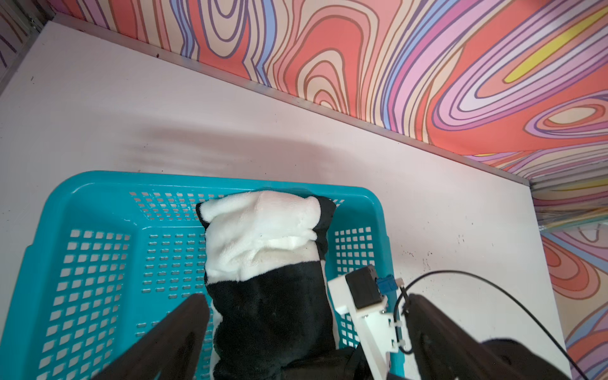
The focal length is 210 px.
how much further forward from the gripper tips to the pillowcase at (262, 243)
(in millimeters)
Answer:
130 mm.
distance left right from fingers to the pillowcase at (262, 243), in millimeters?
Answer:
48 mm to the left.
